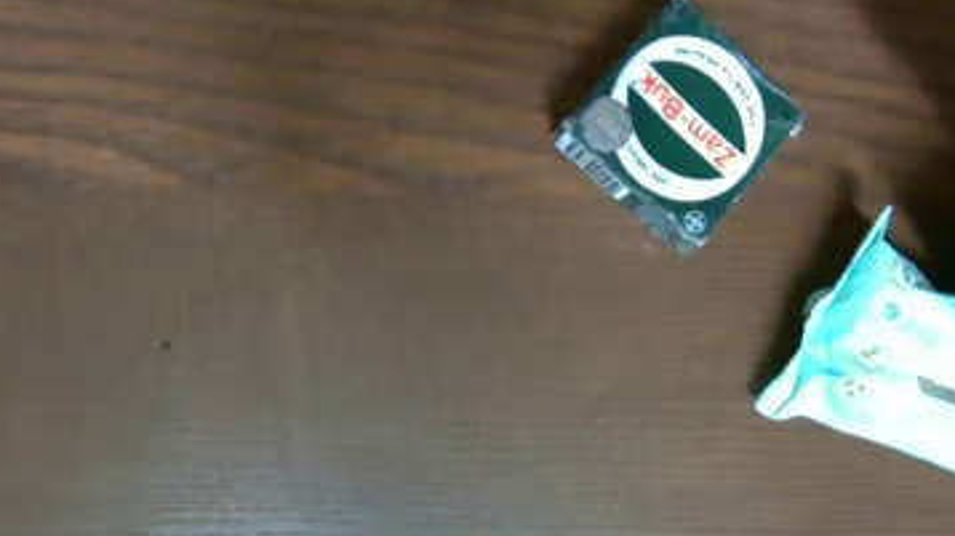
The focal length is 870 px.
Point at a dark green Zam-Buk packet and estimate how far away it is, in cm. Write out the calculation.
Pixel: (684, 124)
Opposite edges: (616, 201), (746, 56)
Apparent size = sqrt((746 - 616)^2 + (201 - 56)^2) = 195 px
True size ≈ 6.7 cm
Distance = focal length * true size / apparent size = 870 * 6.7 / 195 = 29.9 cm
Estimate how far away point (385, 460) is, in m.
0.312
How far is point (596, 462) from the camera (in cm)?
32.4
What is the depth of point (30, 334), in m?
0.292
